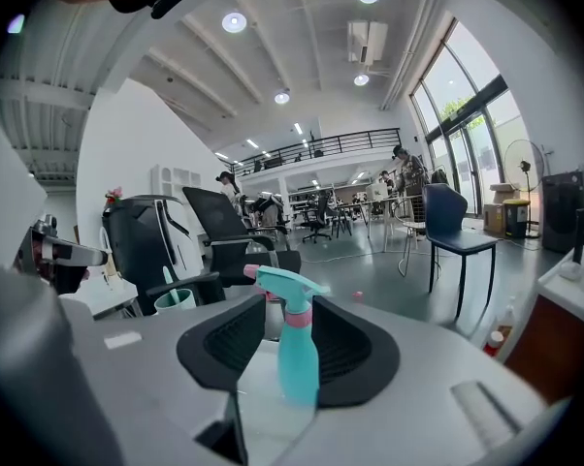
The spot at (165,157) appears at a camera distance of 181.1cm.
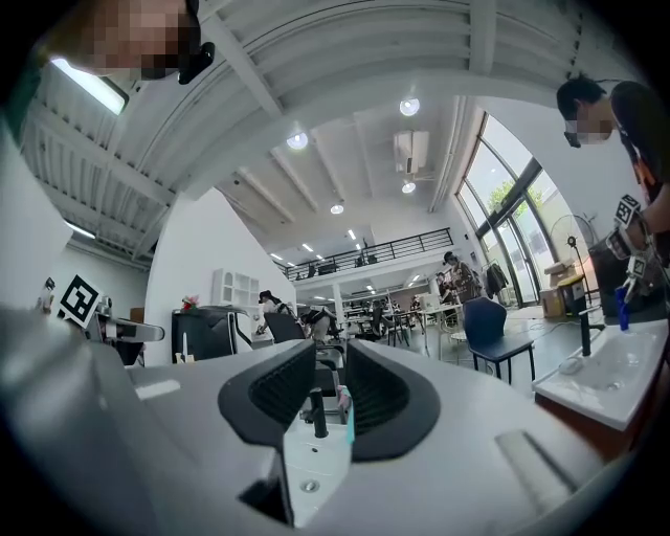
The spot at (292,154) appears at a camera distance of 430.3cm.
